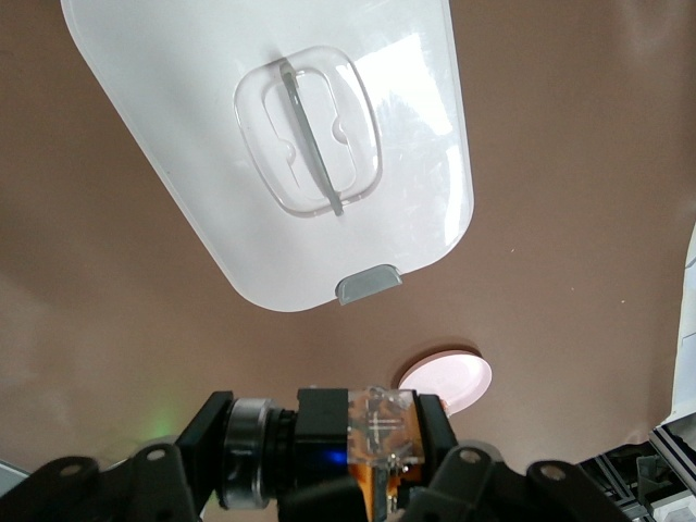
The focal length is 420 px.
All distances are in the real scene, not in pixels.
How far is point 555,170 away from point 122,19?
1.707ft

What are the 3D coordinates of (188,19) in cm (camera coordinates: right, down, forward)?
(-10.1, -15.3, 25.9)

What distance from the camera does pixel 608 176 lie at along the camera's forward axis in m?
0.590

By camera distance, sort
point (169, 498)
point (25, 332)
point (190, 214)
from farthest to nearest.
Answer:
point (25, 332) > point (190, 214) > point (169, 498)

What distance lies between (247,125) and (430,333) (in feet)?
1.675

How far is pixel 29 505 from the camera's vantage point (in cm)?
9.2

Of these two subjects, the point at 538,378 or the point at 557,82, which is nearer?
the point at 557,82

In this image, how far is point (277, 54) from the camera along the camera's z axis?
0.920 feet

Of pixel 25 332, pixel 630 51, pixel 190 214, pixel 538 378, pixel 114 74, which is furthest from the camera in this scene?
pixel 538 378

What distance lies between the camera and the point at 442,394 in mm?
818

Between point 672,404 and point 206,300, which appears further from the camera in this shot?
point 672,404

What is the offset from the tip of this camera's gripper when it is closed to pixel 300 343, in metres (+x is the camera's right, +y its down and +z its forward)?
(-0.070, 0.061, 0.506)

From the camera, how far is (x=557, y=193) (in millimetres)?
590

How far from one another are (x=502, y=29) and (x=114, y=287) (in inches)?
21.82

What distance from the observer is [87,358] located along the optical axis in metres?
0.605

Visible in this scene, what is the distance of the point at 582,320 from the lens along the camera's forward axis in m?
0.777

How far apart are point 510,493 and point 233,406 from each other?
0.088 m

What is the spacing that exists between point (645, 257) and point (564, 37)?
43.0cm

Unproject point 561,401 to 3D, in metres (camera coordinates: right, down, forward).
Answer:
(0.474, 0.307, 0.944)

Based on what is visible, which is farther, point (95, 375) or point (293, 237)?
point (95, 375)

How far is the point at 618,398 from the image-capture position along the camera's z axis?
3.239 feet

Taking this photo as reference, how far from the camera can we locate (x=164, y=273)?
0.545 metres

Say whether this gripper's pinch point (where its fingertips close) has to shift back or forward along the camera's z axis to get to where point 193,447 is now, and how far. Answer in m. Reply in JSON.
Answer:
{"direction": "back", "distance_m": 0.046}

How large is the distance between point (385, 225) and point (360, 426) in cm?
26.3

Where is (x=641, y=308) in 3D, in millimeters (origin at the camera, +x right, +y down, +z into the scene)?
(549, 81, 792)

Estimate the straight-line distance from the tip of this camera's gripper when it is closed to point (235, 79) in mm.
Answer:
234

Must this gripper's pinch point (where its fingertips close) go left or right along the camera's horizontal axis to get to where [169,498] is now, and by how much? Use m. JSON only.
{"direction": "left", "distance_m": 0.029}
